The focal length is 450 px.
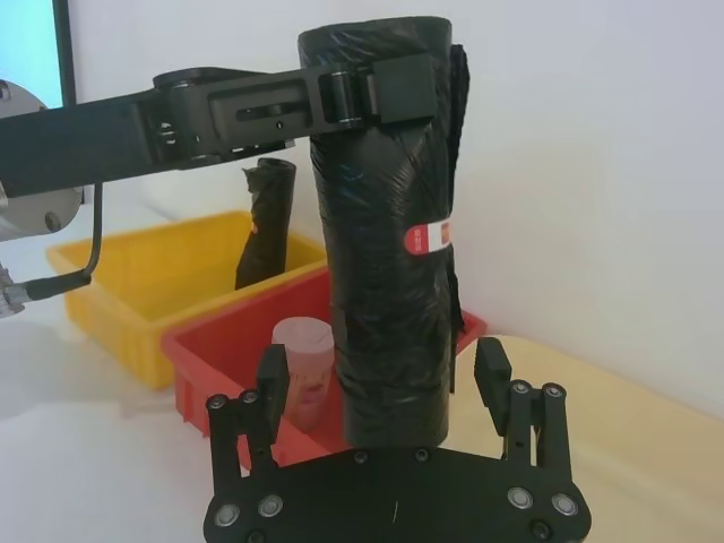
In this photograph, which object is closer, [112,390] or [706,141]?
[706,141]

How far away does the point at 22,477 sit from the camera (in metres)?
0.292

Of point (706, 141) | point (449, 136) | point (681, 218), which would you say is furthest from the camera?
point (681, 218)

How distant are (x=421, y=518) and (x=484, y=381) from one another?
7.3 cm

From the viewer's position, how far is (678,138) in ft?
1.041

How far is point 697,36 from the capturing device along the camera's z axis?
28.8 cm

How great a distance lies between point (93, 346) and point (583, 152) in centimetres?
45.7

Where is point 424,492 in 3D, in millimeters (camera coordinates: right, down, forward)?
(15, 53, 106)

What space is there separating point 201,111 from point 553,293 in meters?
0.364

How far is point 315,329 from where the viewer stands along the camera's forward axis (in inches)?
13.68

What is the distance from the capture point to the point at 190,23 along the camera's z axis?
57.0cm

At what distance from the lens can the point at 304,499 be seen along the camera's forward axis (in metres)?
0.105

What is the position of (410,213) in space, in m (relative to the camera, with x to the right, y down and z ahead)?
(0.015, -0.020, 0.150)

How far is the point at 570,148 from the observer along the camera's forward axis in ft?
1.187

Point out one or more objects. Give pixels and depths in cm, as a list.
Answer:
- garbage bag [385, 283]: 15.7 cm

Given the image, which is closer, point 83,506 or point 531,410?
point 531,410

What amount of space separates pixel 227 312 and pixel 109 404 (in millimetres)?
116

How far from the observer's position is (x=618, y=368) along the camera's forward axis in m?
0.391
